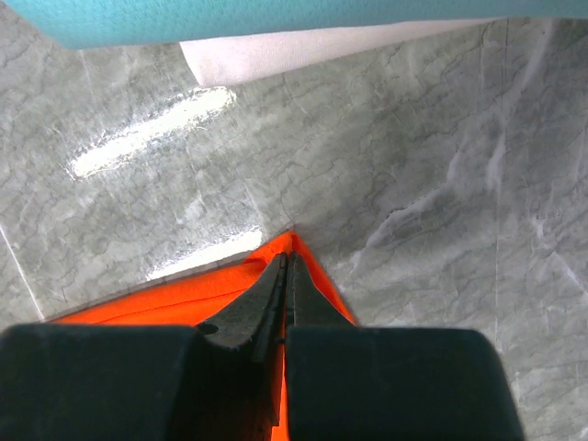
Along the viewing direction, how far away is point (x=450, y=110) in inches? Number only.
5.2
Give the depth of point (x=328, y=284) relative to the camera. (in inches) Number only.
6.4
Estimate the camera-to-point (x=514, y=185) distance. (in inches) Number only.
5.5
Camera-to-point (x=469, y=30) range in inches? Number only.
4.8
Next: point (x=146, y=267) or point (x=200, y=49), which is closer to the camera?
point (x=200, y=49)
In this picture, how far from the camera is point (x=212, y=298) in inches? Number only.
6.6
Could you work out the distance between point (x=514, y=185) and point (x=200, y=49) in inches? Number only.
4.9
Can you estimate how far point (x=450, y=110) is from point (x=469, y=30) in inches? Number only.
1.0
